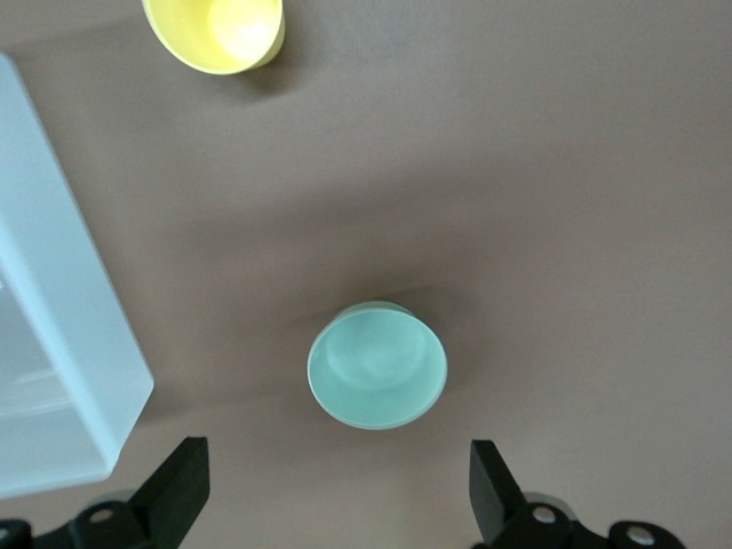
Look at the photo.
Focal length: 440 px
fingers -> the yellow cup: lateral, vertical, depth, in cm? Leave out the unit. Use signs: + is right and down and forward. [-9.8, -22.4, 17.5]
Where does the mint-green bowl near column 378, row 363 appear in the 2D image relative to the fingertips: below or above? above
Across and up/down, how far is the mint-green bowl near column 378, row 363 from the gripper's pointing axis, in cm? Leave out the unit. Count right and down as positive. [1.8, 4.1]
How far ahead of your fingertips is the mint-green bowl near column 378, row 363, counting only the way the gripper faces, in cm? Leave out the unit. 26.1
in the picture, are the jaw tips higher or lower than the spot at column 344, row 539 higher
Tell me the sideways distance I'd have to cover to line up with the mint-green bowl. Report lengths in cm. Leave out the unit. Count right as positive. 1.8
